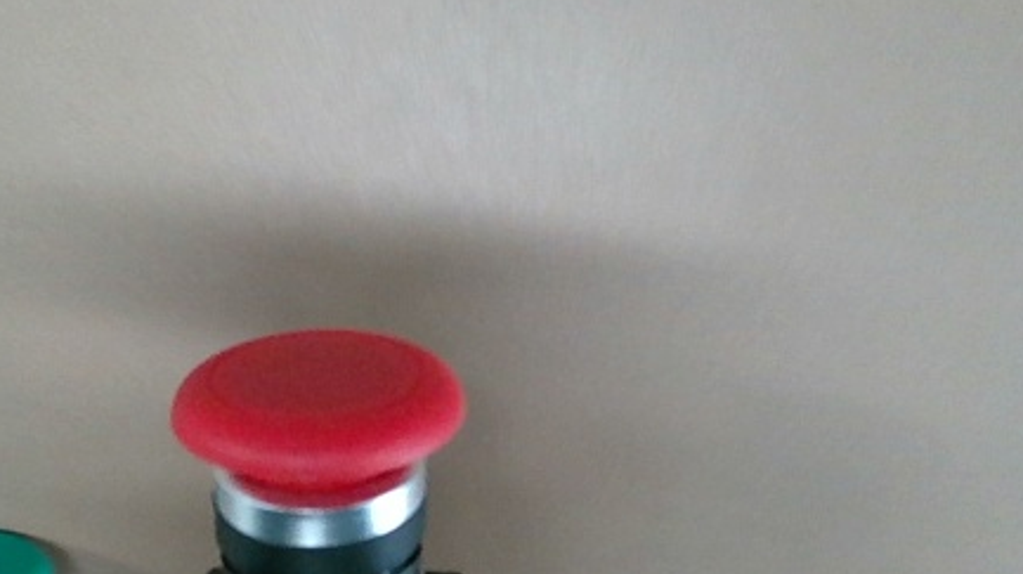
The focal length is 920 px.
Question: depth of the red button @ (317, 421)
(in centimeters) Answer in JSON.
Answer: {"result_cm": 11.8}

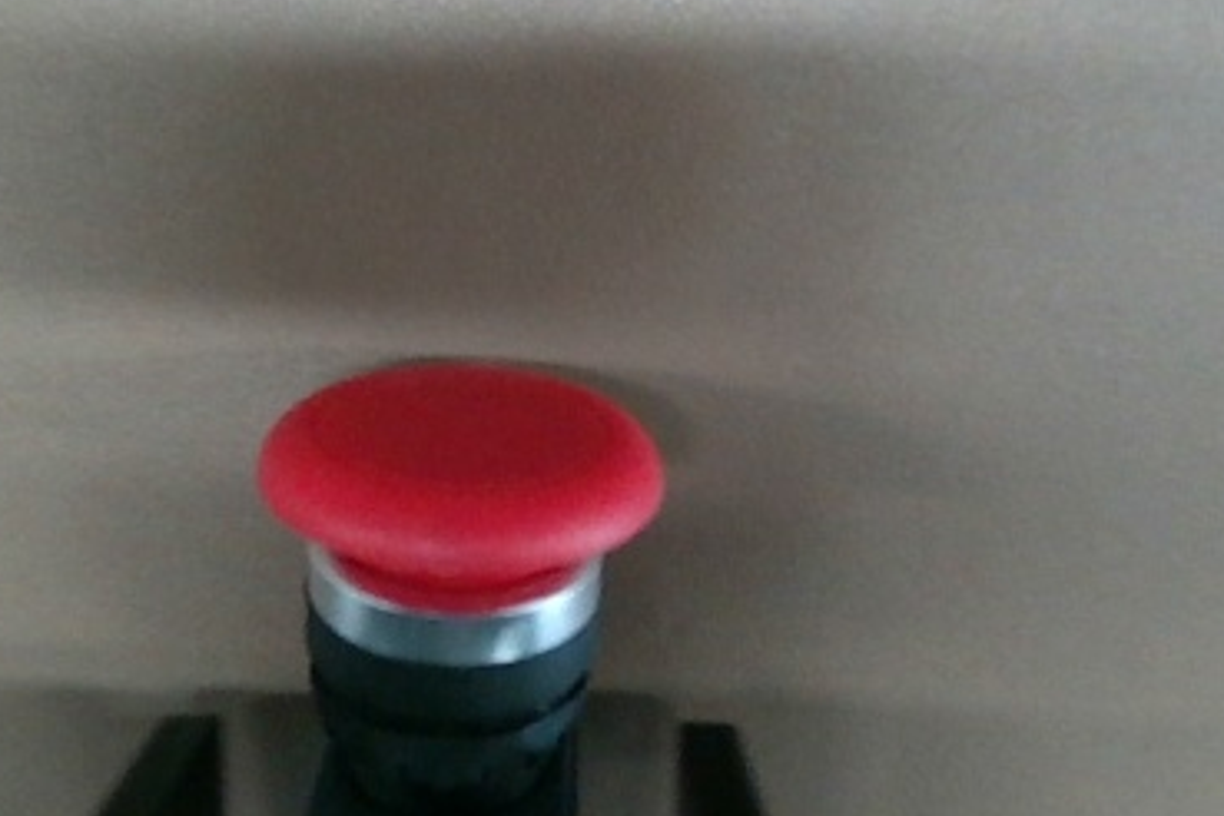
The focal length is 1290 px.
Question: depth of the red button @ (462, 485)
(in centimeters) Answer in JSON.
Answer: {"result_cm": 12.0}

